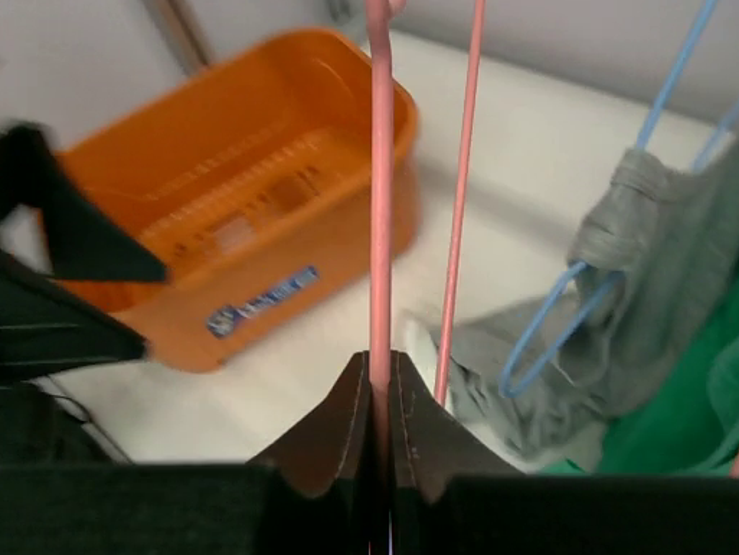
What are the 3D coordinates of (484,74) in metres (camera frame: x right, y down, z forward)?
(0.166, -0.292, 0.815)

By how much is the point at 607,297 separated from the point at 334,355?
0.317m

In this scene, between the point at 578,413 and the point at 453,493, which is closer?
the point at 453,493

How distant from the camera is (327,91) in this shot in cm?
71.6

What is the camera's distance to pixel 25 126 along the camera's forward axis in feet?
1.090

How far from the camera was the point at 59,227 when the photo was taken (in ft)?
1.174

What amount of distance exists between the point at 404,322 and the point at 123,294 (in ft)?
1.086

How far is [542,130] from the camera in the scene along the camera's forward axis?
729mm

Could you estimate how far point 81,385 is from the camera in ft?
2.160

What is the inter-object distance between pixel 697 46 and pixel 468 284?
384 millimetres

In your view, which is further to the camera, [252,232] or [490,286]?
[252,232]

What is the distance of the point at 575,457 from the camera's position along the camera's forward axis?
1.630ft

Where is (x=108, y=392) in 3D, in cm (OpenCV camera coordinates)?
(-29.8, 13.2, 64.3)

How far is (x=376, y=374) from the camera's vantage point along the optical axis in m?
0.119

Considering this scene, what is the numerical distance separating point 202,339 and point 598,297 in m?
0.375

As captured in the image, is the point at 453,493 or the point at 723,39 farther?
the point at 723,39

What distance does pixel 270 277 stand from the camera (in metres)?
0.544

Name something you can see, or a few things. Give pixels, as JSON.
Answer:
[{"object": "pink wire hanger", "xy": [381, 165]}]
